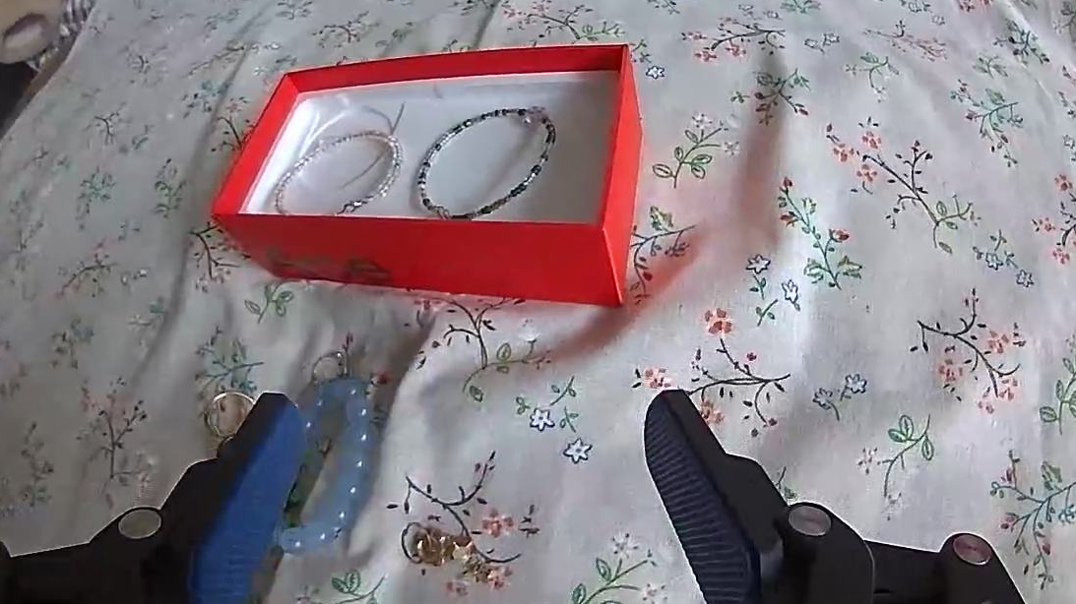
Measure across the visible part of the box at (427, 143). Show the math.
True size ~ 10.8 cm
Opposite edges: (416, 288), (435, 54)
Size in the image = sqrt((435 - 416)**2 + (288 - 54)**2) = 235 px
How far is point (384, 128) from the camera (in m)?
0.289
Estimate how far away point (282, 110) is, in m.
0.299
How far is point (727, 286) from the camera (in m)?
0.220
